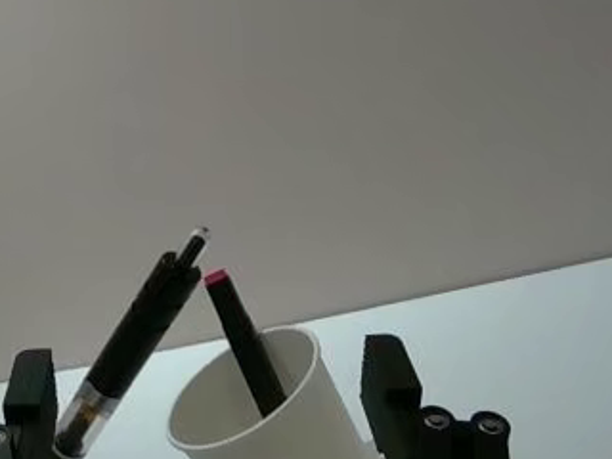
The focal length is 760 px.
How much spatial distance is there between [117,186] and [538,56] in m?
0.377

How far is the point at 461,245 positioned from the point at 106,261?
347 millimetres

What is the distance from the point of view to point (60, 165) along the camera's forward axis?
2.231ft

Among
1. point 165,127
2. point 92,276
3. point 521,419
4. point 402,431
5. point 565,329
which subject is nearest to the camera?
point 402,431

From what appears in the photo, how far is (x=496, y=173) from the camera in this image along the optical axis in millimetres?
532

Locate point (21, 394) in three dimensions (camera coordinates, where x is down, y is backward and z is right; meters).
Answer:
(0.035, -0.157, -0.060)

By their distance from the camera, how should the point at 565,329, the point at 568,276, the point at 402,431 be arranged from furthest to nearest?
the point at 568,276
the point at 565,329
the point at 402,431

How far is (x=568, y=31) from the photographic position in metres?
0.458

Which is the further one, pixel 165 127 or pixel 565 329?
pixel 165 127

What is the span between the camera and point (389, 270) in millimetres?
617

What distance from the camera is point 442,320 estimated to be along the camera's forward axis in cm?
57.8

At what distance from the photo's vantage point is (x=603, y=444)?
1.357 feet

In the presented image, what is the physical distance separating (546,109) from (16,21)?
41.9 cm

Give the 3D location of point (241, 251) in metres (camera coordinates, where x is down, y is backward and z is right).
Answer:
(0.018, -0.666, -0.057)

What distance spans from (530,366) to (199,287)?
0.322m

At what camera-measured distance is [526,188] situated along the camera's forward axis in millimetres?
530

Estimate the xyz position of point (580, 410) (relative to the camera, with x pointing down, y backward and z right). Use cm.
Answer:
(9.4, -43.9, 14.3)

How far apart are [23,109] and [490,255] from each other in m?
0.414

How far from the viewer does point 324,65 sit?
20.87 inches

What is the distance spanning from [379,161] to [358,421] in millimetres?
180

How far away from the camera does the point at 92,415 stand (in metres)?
0.208

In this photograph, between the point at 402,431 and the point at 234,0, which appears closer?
the point at 402,431

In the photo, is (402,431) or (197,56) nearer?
(402,431)
